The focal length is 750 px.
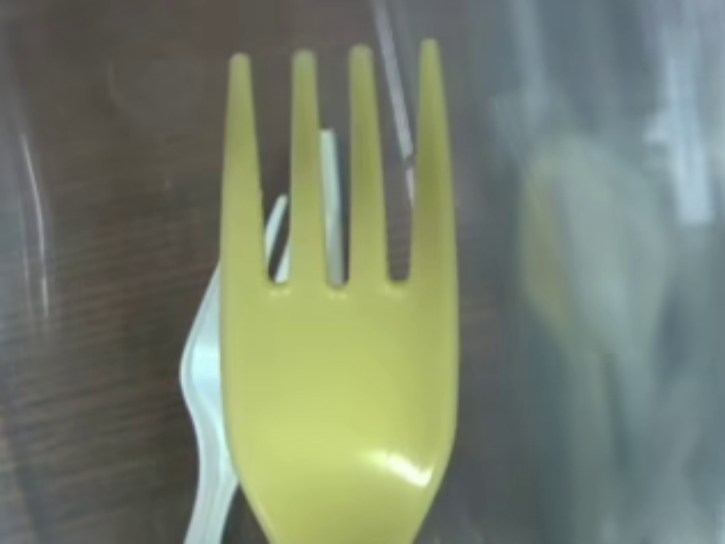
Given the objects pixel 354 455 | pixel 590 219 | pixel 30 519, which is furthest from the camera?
pixel 590 219

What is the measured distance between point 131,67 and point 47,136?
0.026 m

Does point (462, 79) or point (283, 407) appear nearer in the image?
point (283, 407)

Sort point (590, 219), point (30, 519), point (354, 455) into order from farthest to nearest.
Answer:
point (590, 219)
point (30, 519)
point (354, 455)

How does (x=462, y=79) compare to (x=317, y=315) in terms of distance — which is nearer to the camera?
(x=317, y=315)

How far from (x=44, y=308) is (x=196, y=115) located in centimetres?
5.9

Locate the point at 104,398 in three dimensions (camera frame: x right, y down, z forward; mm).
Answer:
(-64, 31, 181)

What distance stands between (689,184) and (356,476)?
163mm

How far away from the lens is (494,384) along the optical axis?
201 mm

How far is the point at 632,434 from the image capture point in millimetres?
210

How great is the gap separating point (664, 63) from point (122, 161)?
5.70 inches

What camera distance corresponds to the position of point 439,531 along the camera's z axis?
0.655 feet

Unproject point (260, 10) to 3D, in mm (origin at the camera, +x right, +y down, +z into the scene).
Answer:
(-25, -63, 184)

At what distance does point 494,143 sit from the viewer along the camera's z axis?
0.197 meters

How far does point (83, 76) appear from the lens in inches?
6.99

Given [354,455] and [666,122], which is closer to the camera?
[354,455]

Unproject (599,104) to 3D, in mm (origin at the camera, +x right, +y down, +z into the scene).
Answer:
(63, -44, 203)

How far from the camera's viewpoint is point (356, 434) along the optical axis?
0.269ft

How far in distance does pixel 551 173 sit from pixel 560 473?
83mm

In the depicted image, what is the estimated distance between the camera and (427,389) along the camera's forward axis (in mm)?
81

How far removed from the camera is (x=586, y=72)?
7.95 inches

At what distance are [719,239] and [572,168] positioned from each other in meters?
0.049

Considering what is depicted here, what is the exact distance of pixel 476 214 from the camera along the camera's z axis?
19.7cm
